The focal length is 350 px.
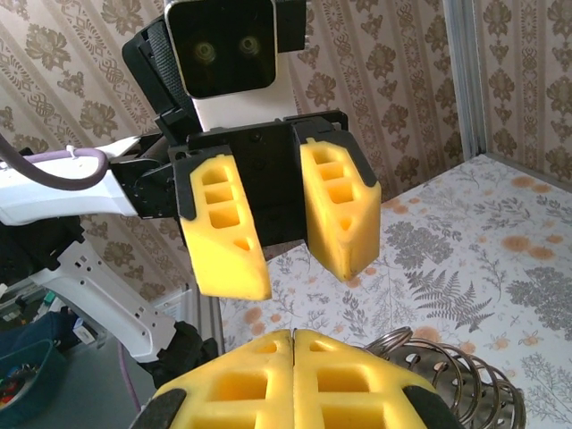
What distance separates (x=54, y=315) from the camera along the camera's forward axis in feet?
2.73

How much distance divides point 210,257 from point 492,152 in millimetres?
912

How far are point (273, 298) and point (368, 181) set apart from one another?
0.61m

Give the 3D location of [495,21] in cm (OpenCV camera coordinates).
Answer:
(40.0, -37.3, 66.6)

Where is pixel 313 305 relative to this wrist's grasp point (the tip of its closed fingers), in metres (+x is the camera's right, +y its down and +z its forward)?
(0.046, 0.137, 0.568)

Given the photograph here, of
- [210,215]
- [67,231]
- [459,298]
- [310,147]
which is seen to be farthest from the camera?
[459,298]

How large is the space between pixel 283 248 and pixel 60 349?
57.7cm

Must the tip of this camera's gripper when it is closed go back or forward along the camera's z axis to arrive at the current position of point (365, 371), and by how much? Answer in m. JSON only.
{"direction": "back", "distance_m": 0.023}

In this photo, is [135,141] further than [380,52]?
No

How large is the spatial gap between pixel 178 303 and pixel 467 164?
76.3 centimetres

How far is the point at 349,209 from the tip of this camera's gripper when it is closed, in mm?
56

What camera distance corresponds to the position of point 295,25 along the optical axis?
0.15 metres

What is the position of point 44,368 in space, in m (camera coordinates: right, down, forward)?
(-0.506, 0.320, 0.714)

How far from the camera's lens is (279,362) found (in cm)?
7.2

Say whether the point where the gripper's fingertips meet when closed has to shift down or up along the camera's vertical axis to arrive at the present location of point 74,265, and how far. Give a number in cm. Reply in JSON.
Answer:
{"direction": "down", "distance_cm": 2.7}

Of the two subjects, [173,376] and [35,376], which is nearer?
[173,376]

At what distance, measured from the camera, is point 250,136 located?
170mm

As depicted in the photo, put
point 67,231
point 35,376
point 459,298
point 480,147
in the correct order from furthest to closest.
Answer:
point 480,147 → point 35,376 → point 459,298 → point 67,231

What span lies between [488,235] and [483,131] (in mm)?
336

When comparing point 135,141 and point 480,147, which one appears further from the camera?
point 480,147

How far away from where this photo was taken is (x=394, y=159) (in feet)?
2.82

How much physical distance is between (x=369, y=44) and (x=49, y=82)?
24.15 inches

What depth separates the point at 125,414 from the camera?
0.62 meters

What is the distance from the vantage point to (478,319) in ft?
1.69

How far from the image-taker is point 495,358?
0.46 m

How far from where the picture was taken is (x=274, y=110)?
17.7cm

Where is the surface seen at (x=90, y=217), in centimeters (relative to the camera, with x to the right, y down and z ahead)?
(-42.4, 0.7, 74.2)
